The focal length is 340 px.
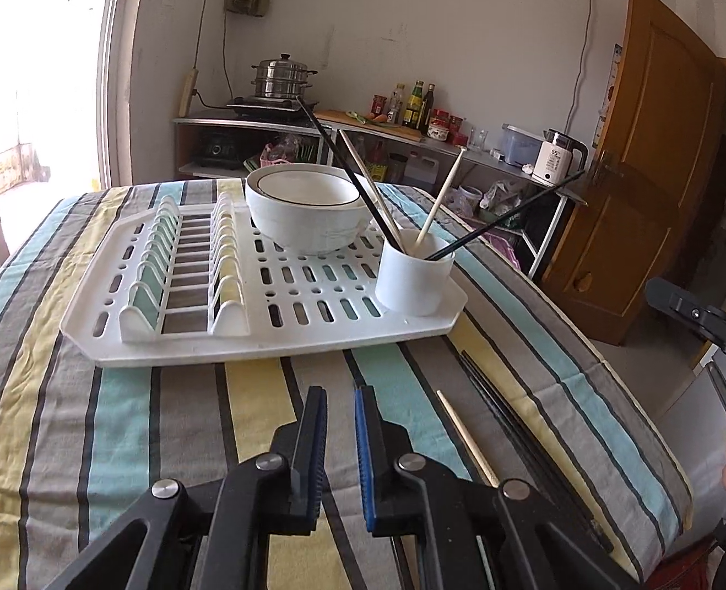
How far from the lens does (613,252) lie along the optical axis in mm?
1390

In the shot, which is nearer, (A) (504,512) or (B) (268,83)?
(A) (504,512)

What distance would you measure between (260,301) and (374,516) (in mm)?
259

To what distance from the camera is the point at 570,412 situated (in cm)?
27.1

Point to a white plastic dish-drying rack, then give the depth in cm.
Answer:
[260,331], 26.7 cm

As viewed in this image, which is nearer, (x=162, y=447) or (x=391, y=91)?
(x=162, y=447)

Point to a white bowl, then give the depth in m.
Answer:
(307, 215), 0.317 m

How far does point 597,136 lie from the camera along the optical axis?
54.17 inches

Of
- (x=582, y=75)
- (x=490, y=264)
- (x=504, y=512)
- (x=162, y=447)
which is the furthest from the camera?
(x=582, y=75)

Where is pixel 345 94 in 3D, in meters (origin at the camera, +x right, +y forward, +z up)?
(-0.076, 1.523, 1.033)

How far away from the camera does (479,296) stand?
1.328 ft

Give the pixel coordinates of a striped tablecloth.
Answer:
[172,419]

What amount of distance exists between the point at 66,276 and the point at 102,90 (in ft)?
3.811

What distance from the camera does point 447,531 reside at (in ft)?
0.179

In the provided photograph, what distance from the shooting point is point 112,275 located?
28.0 centimetres

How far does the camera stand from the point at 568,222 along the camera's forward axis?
1.368m

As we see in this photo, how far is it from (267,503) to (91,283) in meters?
0.315

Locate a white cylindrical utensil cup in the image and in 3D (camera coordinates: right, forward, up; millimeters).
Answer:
(412,281), at (44, 300, 12)

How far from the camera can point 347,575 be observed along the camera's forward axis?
138 millimetres

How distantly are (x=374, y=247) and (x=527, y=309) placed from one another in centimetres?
21.5

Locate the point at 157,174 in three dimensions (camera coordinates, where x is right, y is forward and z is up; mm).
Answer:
(-916, 1258, 556)
